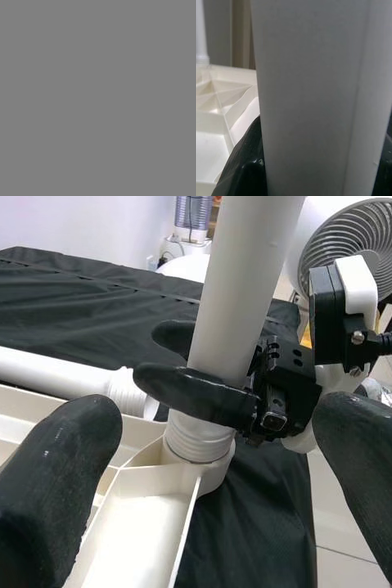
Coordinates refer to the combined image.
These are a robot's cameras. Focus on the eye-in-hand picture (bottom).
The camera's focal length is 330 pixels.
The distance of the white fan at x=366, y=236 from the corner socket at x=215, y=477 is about 16.6 inches.
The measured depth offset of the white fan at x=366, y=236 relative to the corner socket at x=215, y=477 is 8.4 inches.
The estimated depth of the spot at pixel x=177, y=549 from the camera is 7.9 inches.
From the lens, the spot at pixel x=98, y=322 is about 18.1 inches away.
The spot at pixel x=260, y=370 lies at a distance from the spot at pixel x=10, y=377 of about 9.6 inches.
